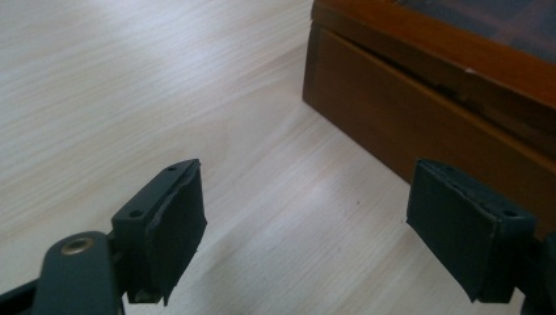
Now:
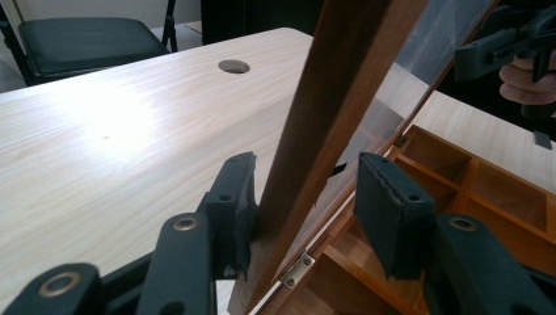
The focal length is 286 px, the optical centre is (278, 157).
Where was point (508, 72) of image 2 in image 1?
out of view
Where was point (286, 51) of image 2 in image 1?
out of view
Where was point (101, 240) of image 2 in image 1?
[172, 20]
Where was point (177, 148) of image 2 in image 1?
out of view
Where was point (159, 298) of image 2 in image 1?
on the gripper
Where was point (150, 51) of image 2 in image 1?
out of view
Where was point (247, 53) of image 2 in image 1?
out of view
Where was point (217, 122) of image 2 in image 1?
out of view
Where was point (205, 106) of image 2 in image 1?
out of view
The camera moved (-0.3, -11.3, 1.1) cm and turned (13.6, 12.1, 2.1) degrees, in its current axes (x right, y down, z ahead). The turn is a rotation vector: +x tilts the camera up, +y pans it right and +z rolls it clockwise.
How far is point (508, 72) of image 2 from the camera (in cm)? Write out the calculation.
In image 1: out of view, so can't triangulate
Depth by eye ≈ 25.3 cm
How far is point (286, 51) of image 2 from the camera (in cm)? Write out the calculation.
In image 1: out of view, so can't triangulate
Depth by eye ≈ 53.1 cm
